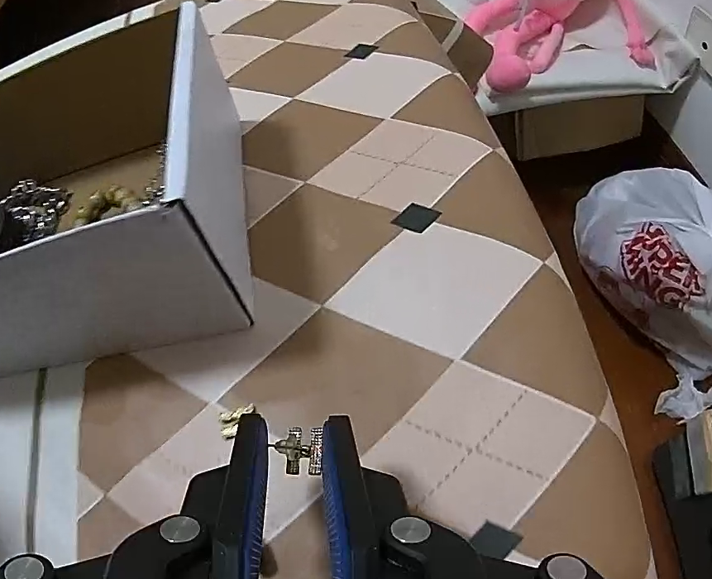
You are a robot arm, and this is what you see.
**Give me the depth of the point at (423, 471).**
Estimated at 5.8 in.

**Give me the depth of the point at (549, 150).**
Estimated at 26.5 in.

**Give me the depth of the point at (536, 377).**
Estimated at 6.2 in.

